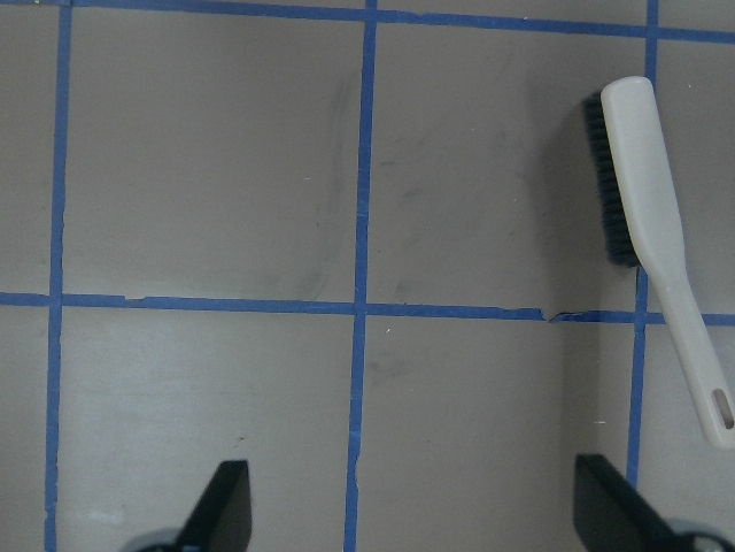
### Let me know the depth of the handle at pixel x=708, y=388.
a) 210 millimetres
b) 366 millimetres
b

### The handle at pixel x=708, y=388 is on the left or the right of the end effector?
a) right
b) left
a

